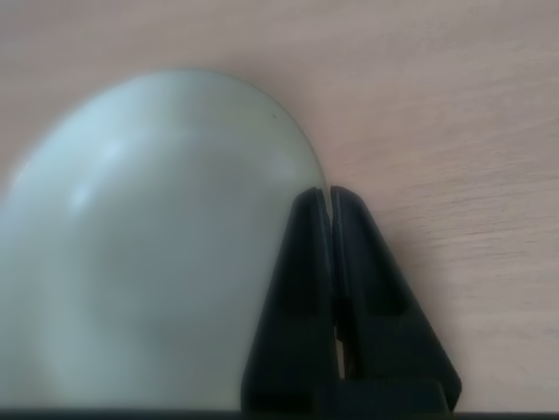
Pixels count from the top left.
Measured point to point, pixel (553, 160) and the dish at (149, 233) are 0.185 m apart.
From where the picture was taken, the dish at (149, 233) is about 0.184 m away.
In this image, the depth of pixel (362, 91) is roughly 0.207 m.
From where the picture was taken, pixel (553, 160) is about 0.160 m away.
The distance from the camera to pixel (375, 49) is 0.218 m.
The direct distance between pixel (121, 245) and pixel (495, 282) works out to 0.165 m.
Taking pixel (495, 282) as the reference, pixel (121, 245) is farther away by 0.039 m.
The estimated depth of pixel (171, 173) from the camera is 0.187 m.
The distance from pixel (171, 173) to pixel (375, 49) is 0.134 m.
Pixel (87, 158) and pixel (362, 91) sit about 0.146 m from each other.
